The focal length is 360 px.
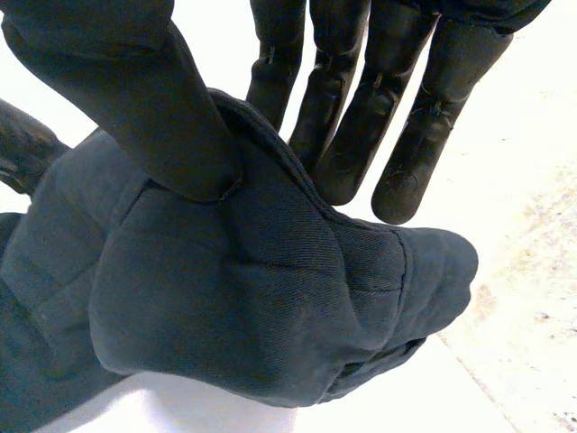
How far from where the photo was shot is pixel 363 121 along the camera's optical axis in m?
0.12

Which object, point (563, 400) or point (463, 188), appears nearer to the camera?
point (563, 400)

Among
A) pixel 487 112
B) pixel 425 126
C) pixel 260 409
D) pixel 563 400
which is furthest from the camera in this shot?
pixel 487 112

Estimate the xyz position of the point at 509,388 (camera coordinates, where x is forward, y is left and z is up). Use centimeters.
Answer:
(54.2, -34.6, -26.9)

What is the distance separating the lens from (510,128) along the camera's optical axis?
1.935 feet

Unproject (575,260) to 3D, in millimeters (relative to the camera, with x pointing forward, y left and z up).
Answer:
(507, -418, -67)

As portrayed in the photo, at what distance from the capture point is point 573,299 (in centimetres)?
50.2

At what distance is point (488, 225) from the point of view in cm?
59.5

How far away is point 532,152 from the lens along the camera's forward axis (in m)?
0.56

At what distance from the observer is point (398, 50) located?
0.367 feet

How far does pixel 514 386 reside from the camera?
21.17 inches

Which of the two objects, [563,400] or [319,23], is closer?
[319,23]

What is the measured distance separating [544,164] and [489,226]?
0.12 meters

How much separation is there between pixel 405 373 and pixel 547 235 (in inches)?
11.97

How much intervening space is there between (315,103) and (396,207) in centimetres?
4.9

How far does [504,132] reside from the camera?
0.60 m

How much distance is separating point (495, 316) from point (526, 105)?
1.144 ft

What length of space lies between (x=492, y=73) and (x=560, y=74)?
3.94 inches

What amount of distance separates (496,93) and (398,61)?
61.9 centimetres

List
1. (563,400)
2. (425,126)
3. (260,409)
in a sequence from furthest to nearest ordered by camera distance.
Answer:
(563,400)
(260,409)
(425,126)

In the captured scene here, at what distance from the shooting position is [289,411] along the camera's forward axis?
0.32 m

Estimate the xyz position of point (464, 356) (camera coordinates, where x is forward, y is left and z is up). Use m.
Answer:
(0.592, -0.301, -0.241)
